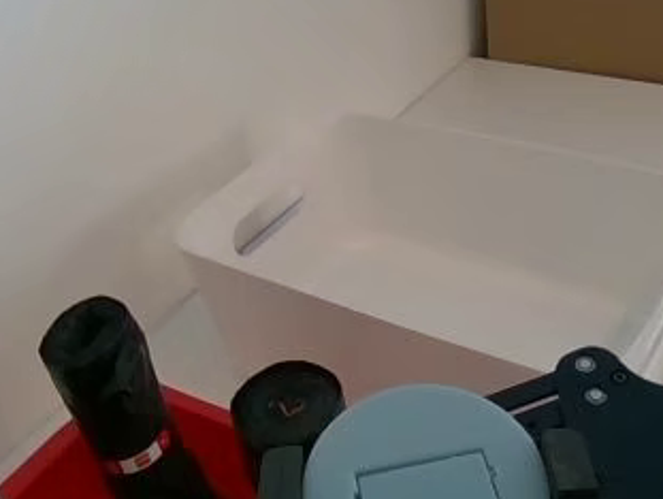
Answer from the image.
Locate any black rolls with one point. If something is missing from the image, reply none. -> <120, 399>
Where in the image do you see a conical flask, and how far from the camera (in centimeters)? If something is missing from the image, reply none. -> none
